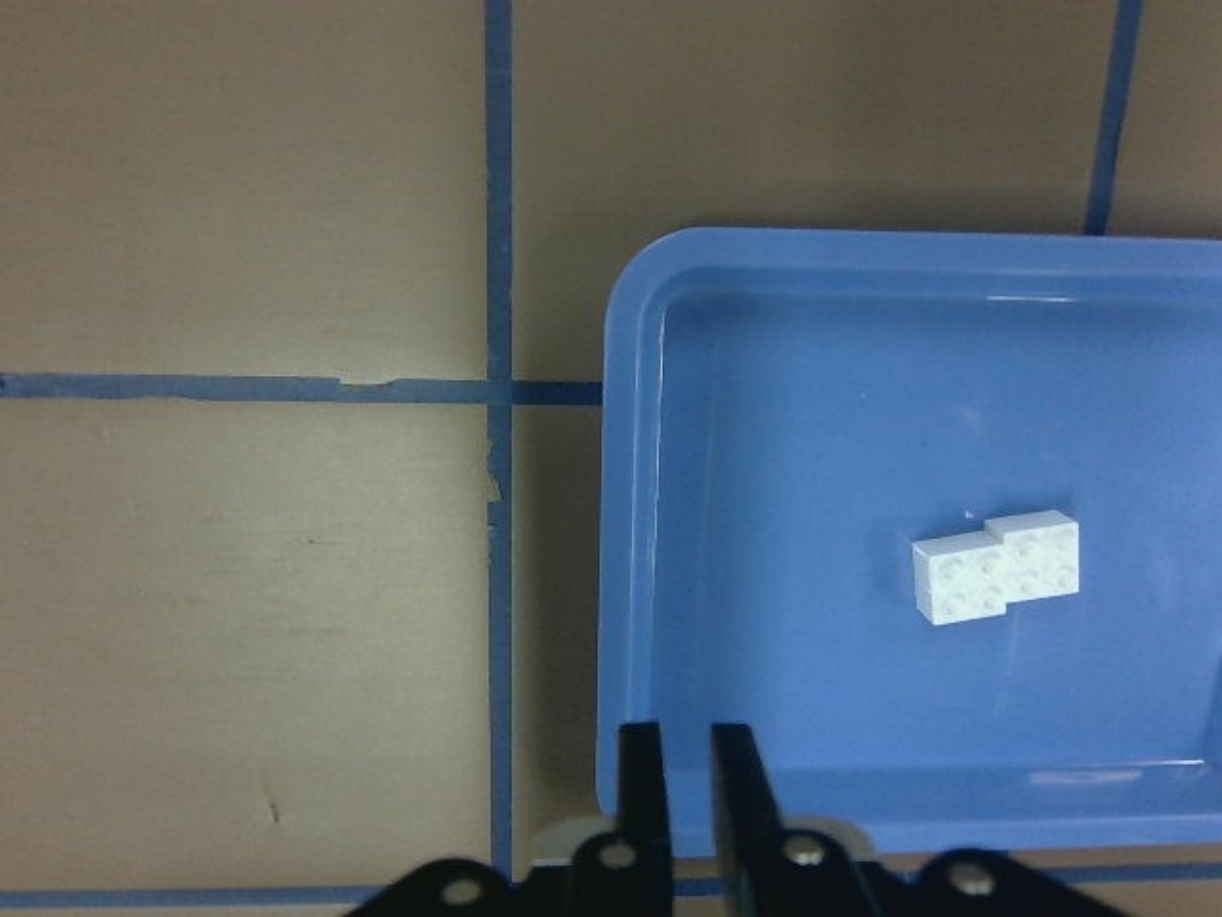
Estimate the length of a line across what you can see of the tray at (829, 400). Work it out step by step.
Real size ≈ 26.4 cm
Opposite edges: (909, 234), (909, 849)
Size in pixels = 849 - 234 = 615 px
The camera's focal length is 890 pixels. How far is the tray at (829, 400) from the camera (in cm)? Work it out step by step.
Depth = focal length × real size / size in pixels = 890 × 26.4 / 615 = 38.2 cm
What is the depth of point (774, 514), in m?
0.381
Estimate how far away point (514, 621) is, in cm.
38.9
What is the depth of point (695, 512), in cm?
37.9
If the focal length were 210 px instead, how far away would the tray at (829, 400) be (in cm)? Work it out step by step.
Depth = focal length × real size / size in pixels = 210 × 26.4 / 615 = 9.0 cm
